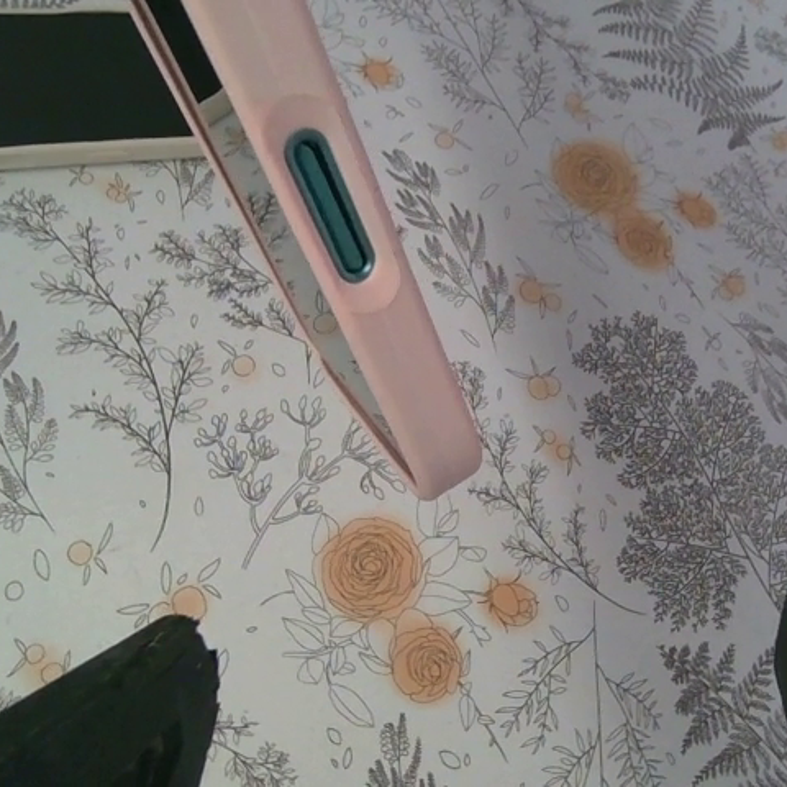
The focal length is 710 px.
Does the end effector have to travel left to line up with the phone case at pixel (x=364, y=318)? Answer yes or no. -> Yes
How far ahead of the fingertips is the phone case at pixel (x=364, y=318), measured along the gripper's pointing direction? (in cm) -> 1.4
